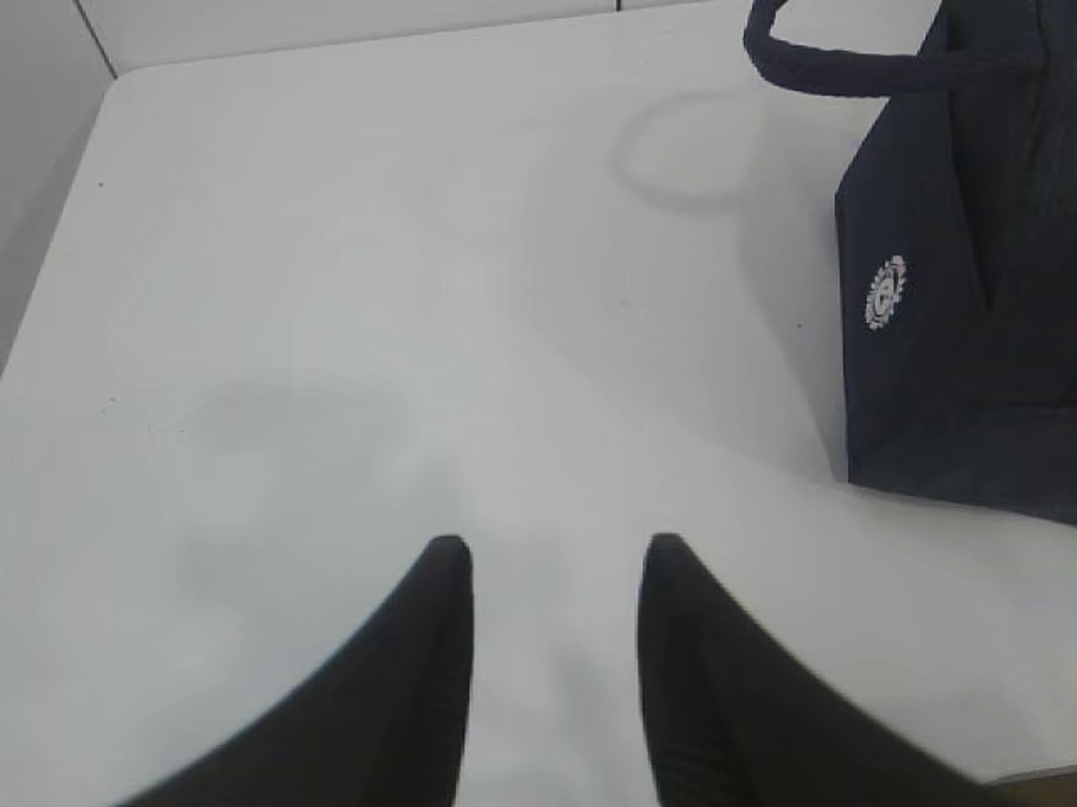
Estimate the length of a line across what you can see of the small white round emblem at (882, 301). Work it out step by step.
True size ≈ 3.4 cm
Endpoints: (874, 330), (896, 256)
Size in the image = √((896 - 874)² + (330 - 256)²) = 77 px
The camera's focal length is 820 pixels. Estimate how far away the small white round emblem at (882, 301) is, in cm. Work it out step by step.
Distance = focal length × true size / size in the image = 820 × 3.4 / 77 = 36.2 cm
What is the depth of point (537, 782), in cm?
32.6
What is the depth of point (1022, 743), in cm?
32.5
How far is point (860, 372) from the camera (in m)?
0.387
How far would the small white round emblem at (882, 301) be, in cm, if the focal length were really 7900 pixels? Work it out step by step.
Distance = focal length × true size / size in the image = 7900 × 3.4 / 77 = 348.8 cm
